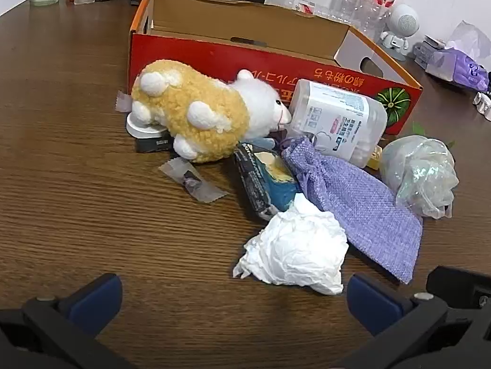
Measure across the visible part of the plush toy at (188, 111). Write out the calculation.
Actual size ≈ 13.6 cm
Edge pixels: (132, 104), (286, 124)
Size in pixels = √((286 − 132)² + (124 − 104)²) = 155 px
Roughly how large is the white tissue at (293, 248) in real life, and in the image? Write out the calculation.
Actual size ≈ 5.9 cm
Edge pixels: (287, 284), (304, 195)
Size in pixels = √((304 − 287)² + (284 − 195)²) = 91 px
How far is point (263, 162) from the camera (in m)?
0.276
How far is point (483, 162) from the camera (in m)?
0.456
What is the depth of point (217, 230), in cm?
24.3
